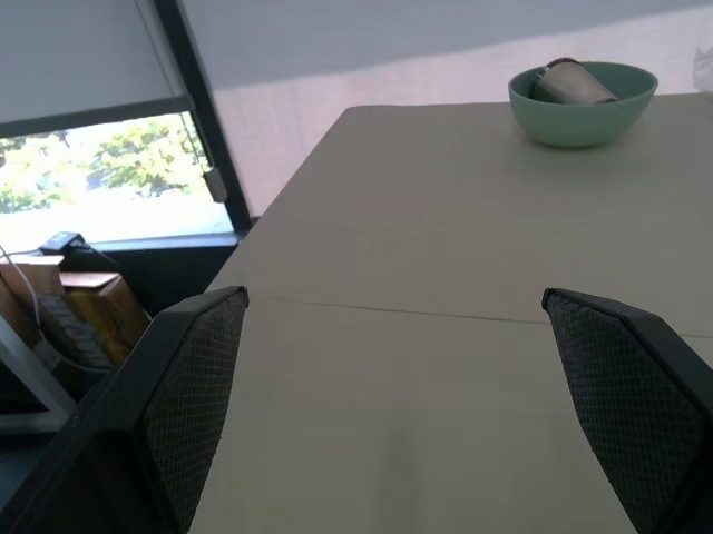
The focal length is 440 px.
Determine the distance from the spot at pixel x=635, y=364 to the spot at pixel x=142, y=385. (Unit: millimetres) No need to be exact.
76 mm

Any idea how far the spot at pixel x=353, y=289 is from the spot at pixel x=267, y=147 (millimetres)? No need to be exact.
652 mm

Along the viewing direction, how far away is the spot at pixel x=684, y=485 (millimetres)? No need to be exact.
61 mm

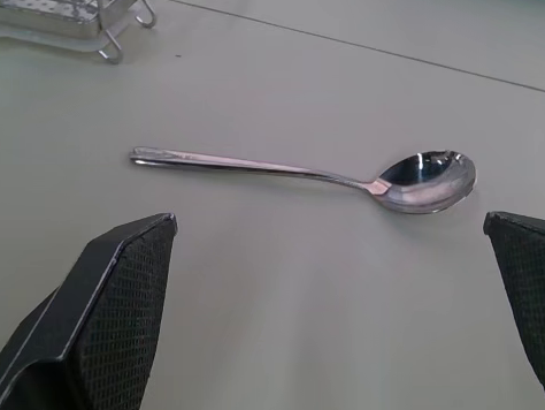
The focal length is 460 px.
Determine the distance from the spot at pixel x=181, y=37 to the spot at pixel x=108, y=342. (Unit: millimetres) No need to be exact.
250 mm

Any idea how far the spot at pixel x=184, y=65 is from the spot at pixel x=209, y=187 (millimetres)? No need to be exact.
100 mm

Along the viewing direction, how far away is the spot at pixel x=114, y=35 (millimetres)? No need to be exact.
263 mm

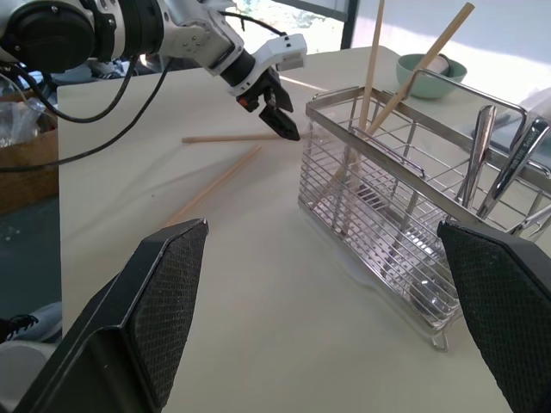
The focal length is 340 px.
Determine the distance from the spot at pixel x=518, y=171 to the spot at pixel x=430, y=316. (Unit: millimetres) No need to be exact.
150 mm

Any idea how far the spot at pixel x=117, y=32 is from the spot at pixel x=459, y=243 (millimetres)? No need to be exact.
339 mm

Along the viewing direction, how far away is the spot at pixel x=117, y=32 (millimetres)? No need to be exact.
312 mm

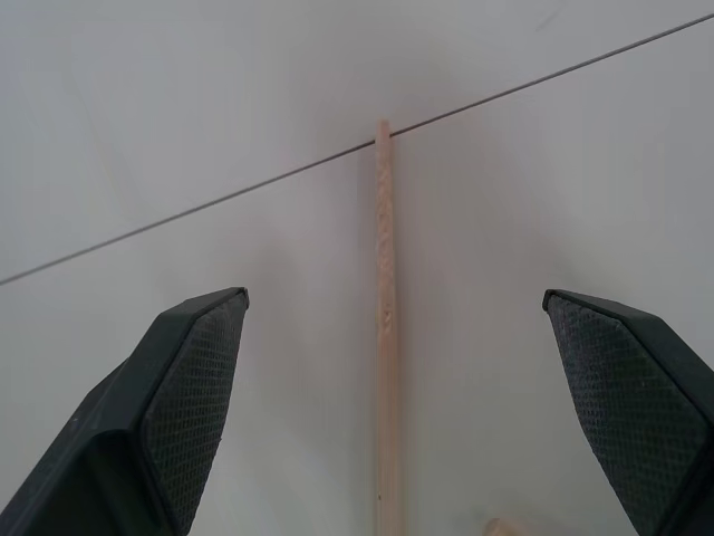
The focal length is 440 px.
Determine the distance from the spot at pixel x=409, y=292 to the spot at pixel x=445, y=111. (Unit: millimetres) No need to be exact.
68 mm

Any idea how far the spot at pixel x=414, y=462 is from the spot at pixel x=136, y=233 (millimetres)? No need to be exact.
127 mm

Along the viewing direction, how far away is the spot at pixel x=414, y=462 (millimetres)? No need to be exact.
123 mm

